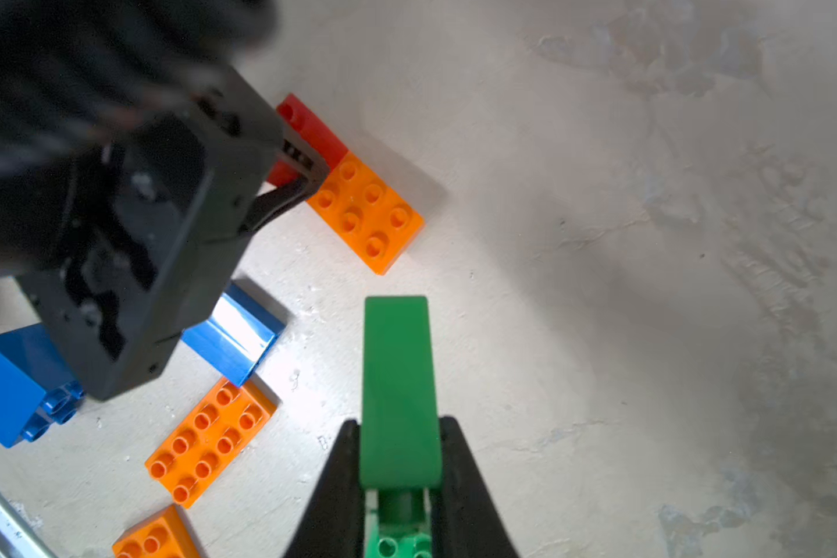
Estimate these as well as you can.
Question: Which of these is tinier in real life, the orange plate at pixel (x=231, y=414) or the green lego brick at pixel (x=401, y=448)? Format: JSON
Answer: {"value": "green lego brick"}

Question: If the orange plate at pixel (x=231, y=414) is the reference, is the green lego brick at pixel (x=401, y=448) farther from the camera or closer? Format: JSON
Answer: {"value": "closer"}

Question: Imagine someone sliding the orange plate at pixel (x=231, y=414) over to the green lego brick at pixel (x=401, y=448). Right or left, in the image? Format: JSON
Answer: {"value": "right"}

